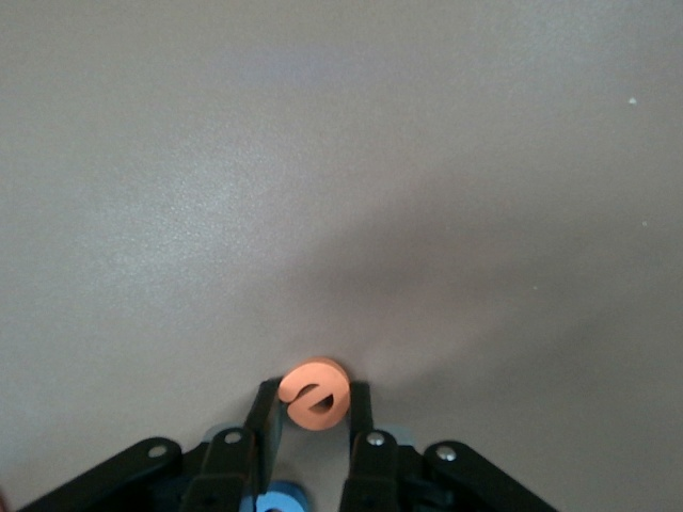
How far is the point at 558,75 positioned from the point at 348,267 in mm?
105

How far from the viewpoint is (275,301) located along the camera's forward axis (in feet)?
0.520

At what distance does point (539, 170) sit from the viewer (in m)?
0.153

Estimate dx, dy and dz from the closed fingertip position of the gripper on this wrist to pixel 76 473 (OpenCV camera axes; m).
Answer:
(-0.097, 0.027, 0.000)

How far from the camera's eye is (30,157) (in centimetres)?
15.9

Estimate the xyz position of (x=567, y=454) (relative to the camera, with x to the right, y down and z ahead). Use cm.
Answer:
(8.6, 7.6, 15.8)

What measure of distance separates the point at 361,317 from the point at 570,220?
3.40 inches

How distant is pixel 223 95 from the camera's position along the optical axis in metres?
0.155

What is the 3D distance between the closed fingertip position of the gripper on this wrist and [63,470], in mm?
105

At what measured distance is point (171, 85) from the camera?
0.156 meters

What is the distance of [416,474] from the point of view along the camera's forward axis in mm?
109

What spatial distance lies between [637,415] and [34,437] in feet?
0.776

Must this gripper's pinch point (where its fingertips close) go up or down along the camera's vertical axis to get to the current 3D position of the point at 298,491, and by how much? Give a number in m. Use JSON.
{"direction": "down", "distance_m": 0.032}

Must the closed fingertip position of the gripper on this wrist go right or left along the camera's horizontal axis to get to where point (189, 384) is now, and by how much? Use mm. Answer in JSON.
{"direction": "left", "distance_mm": 50}

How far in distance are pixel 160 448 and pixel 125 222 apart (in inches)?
3.48

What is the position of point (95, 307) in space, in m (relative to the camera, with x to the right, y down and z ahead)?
(-0.098, 0.020, 0.161)

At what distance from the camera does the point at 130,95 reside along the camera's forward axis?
156 millimetres

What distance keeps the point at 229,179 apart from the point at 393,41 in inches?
3.15

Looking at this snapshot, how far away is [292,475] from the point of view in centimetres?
16.2

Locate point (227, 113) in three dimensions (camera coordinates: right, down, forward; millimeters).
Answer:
(-44, -55, 156)

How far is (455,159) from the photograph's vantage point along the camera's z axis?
0.504 ft

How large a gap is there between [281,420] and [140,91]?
13.7 cm
